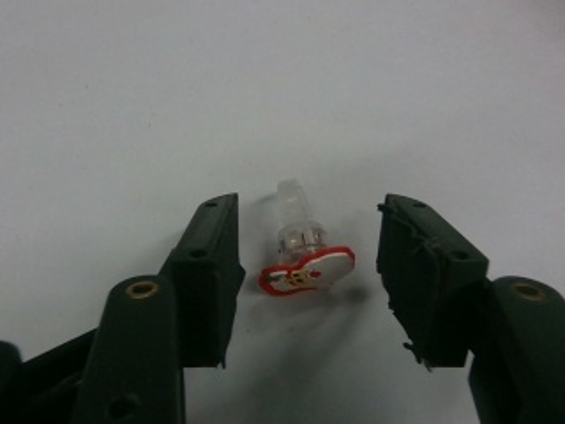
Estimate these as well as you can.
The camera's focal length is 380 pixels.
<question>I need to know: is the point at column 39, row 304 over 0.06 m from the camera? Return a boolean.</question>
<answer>True</answer>
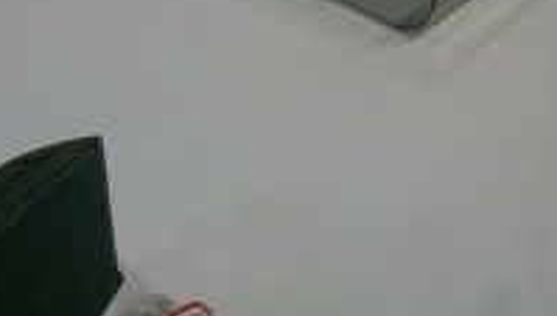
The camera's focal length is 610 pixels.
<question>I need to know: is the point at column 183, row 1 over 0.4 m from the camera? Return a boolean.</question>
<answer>False</answer>
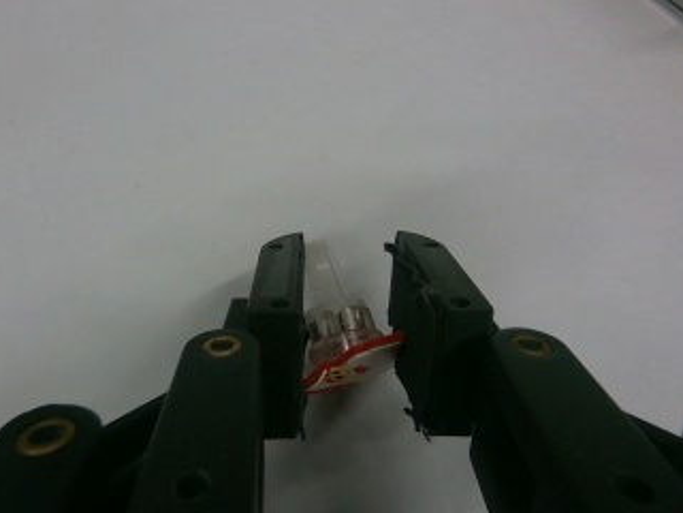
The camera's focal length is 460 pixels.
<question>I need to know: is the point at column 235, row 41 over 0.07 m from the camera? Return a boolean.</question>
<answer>True</answer>
